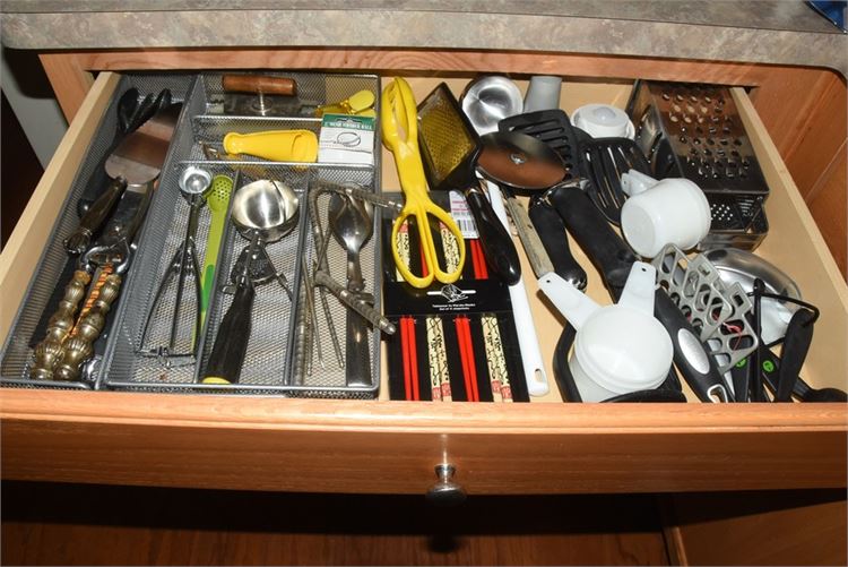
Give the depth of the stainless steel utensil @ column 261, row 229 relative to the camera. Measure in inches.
43.2
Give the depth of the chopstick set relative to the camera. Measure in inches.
42.1
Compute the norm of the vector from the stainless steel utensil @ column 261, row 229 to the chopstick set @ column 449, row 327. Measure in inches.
9.0
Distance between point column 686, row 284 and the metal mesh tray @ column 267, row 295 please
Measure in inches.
17.3
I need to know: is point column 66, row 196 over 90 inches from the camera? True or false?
false
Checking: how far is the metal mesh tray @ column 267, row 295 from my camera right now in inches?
43.2
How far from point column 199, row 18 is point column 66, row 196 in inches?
9.2
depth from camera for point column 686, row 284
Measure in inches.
41.3
